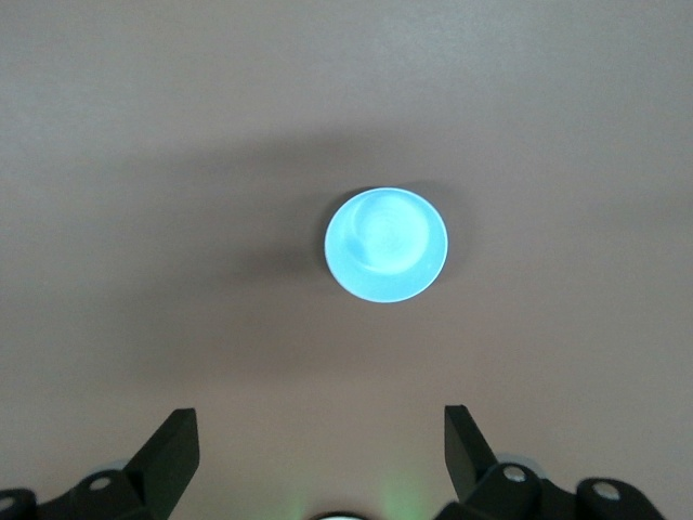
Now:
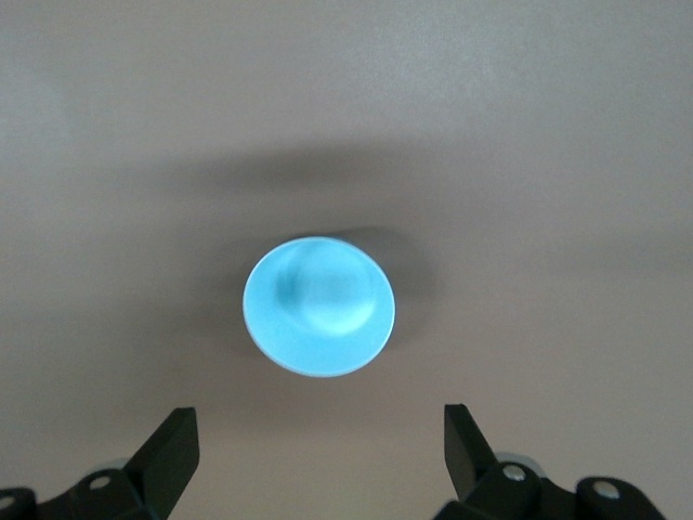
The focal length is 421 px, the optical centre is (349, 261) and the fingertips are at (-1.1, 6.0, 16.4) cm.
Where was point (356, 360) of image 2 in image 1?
[412, 289]
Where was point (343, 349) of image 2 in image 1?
[400, 280]
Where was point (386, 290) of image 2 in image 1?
[441, 228]
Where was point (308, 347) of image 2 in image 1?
[369, 281]
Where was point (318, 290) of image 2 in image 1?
[380, 232]
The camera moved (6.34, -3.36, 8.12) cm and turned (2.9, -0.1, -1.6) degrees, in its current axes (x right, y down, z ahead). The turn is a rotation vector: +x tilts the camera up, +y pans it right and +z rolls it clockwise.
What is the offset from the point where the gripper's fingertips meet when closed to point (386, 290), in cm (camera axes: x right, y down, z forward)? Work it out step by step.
Match in image 1: (441, 228)
Lens distortion: small
Without the rotation = (441, 228) rotated by (-2.9, 0.1, 1.6) degrees = (442, 252)
Shift in x = 442 - 386 = 56 px
Pixels from centre = 442 - 349 = 93 px
Depth = (focal length × move right - pixels from centre × move ahead) / shift = (421 × 6.34 - 93 × 8.12) / 56 = (2669.14 - 755.16) / 56 = 1913.98 / 56 = 34.2 cm
Right of the camera = (x - centre x) × depth / focal length = (386 - 349) × 34.2 / 421 = 3.0 cm
Down from the camera = (y - centre y) × depth / focal length = (290 - 261) × 34.2 / 421 = 2.4 cm
Offset = (right, down, depth) - fingertips = (3.0, 2.4, 34.2) - (-1.1, 6.0, 16.4) = (4.1, -3.6, 17.8) cm
Is that point where the fingertips would close? no
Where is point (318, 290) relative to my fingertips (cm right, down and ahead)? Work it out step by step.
Match in image 1: (380, 232)
Lens distortion: small
Without the rotation = (380, 232) rotated by (-2.9, 0.1, 1.6) degrees = (381, 254)
Shift in x = 381 - 318 = 63 px
Pixels from centre = 381 - 349 = 32 px
Depth = (focal length × move right - pixels from centre × move ahead) / shift = (421 × 6.34 - 32 × 8.12) / 63 = (2669.14 - 259.84) / 63 = 2409.3 / 63 = 38.2 cm
Right of the camera = (x - centre x) × depth / focal length = (318 - 349) × 38.2 / 421 = -2.8 cm
Down from the camera = (y - centre y) × depth / focal length = (290 - 261) × 38.2 / 421 = 2.6 cm
Offset = (right, down, depth) - fingertips = (-2.8, 2.6, 38.2) - (-1.1, 6.0, 16.4) = (-1.7, -3.4, 21.8) cm
Is that point where the fingertips would close? no
